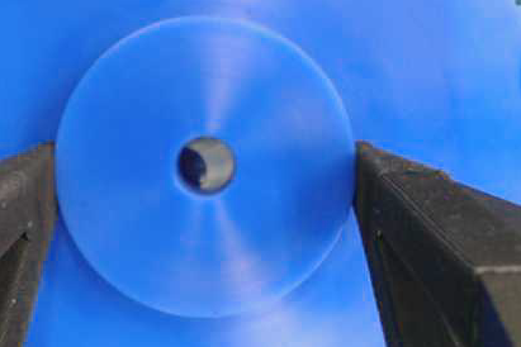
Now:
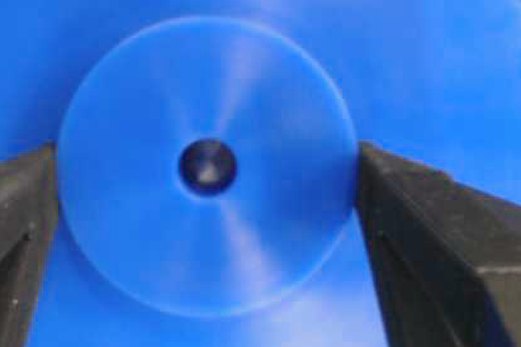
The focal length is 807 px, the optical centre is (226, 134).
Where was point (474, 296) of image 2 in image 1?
on the gripper
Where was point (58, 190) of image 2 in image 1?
moved
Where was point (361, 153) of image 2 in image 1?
moved
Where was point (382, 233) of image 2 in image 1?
on the gripper
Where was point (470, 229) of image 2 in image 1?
on the gripper
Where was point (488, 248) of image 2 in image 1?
on the gripper
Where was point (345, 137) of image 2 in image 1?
moved
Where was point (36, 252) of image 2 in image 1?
on the gripper
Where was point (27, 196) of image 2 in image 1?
on the gripper
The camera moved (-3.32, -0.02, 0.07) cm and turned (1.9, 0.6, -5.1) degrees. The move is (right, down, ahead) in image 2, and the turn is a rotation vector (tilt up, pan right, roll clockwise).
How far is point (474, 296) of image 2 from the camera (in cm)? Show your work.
Same point in image 1: it moves with the camera, so can't triangulate
Depth ~ 9.8 cm
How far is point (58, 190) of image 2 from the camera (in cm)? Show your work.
Same point in image 1: it moved, so can't triangulate
Depth ~ 16.6 cm
